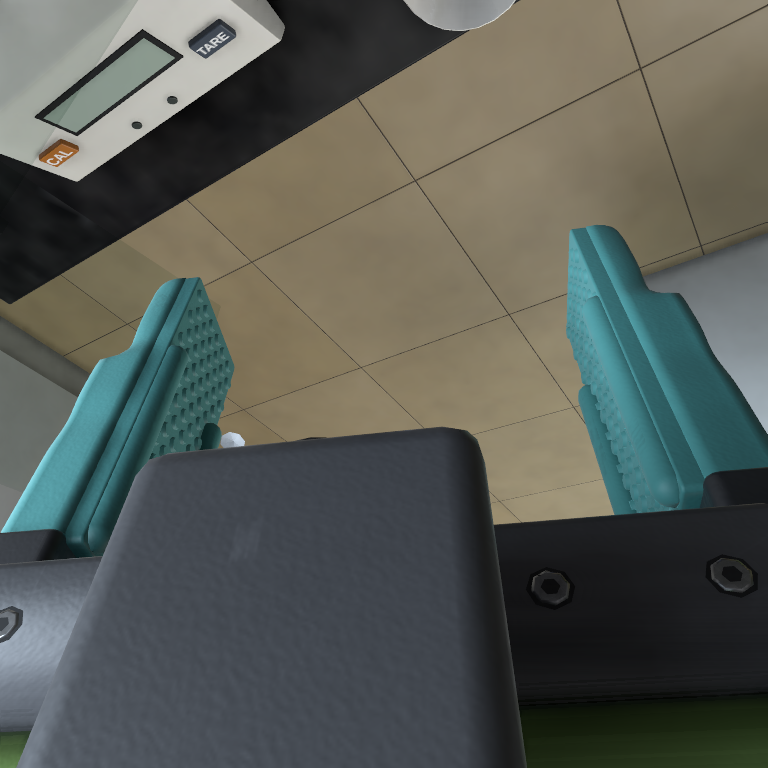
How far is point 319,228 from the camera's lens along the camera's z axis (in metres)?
1.674

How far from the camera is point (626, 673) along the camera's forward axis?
0.060 m

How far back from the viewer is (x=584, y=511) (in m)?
2.837

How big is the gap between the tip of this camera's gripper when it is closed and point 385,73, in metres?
0.405

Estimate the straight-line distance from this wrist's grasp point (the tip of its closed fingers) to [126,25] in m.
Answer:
0.368

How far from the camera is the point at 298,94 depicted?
51.7cm

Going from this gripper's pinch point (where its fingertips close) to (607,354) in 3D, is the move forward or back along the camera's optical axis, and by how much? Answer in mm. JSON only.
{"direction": "back", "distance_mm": 46}

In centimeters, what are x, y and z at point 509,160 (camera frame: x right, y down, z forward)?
(28.4, -50.6, 148.0)

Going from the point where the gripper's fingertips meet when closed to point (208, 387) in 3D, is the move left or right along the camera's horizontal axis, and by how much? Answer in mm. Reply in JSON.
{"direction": "left", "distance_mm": 41}

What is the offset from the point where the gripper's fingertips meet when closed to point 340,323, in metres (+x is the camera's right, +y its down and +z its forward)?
(-0.132, -0.162, 1.803)

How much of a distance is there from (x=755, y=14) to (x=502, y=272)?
2.504 ft

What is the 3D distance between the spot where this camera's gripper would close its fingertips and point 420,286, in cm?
168.0

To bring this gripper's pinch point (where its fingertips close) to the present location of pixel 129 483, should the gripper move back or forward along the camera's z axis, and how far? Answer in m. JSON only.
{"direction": "back", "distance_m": 0.051}

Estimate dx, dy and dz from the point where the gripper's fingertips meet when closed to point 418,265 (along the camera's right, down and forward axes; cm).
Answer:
(9.2, -29.9, 159.6)

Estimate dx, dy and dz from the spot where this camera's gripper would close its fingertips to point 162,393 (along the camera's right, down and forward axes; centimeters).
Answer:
(-4.2, 2.1, -3.5)

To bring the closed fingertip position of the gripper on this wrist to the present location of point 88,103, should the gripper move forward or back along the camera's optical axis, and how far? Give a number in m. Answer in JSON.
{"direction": "forward", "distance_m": 0.313}

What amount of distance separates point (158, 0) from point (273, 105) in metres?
0.135

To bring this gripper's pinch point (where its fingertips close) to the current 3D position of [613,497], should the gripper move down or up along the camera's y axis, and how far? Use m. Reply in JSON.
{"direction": "down", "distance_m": 0.040}

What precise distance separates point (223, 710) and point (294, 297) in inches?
73.98

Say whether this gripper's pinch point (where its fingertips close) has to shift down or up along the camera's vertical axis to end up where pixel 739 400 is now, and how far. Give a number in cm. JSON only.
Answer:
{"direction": "down", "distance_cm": 2.2}
